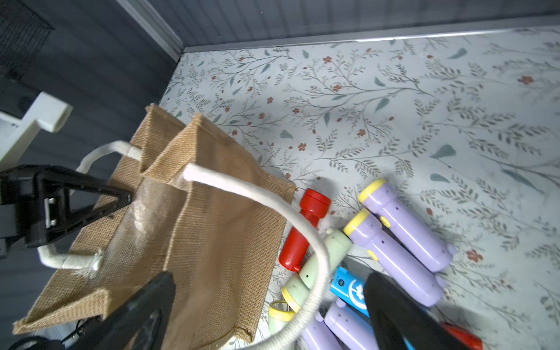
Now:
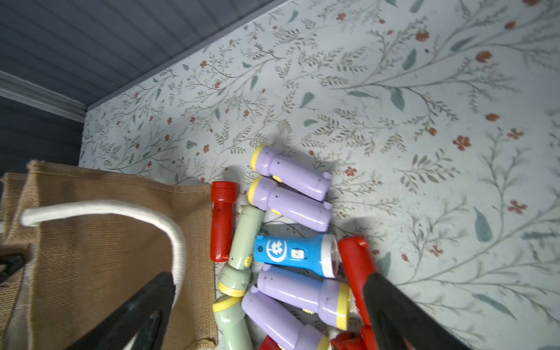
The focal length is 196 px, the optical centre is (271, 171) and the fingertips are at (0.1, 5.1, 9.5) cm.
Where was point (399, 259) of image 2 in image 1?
out of view
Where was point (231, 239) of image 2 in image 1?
[307, 253]
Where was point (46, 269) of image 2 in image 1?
[184, 226]
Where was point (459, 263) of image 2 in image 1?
out of view
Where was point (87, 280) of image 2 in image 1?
[203, 247]
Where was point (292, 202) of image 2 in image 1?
[400, 257]
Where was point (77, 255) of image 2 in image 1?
[204, 220]
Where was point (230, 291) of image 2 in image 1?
[294, 305]
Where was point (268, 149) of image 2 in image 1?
[388, 187]
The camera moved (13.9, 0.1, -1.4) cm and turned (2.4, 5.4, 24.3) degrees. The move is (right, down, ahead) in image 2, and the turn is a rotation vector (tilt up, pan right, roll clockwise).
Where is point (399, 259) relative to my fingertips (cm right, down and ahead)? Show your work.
In image 1: out of view, so can't triangulate
Depth by eye ≈ 24.2 cm
Right of the camera ≈ 15.8 cm
Down from the camera ≈ 10.1 cm
From the fingertips = (right, down, depth) - fingertips = (15.8, 10.1, 24.2) - (0.1, 5.1, 9.5) = (15.7, 5.0, 14.7) cm
If I closed now, would that point be between the fingertips? no
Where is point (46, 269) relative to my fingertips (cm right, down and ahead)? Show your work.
In image 1: (184, 226)
Lens distortion: small
Corrected for the turn = (184, 226) rotated by (-2.4, -5.4, -24.3) degrees = (194, 274)
Disparity in x = 194 - 46 = 148 px
Pixels from centre = 194 - 271 = -77 px
Depth = (focal length * move right - pixels from centre * move ahead) / disparity = (196 * 13.9 - (-77) * (-1.4)) / 148 = (2724.4 - 107.8) / 148 = 2616.6 / 148 = 17.7 cm
Right of the camera ≈ -20.3 cm
Down from the camera ≈ 8.2 cm
From the fingertips = (right, down, depth) - fingertips = (-20.3, 8.2, 17.7) - (0.1, 5.1, 9.5) = (-20.4, 3.1, 8.2) cm
If I closed now, would that point be between the fingertips? no
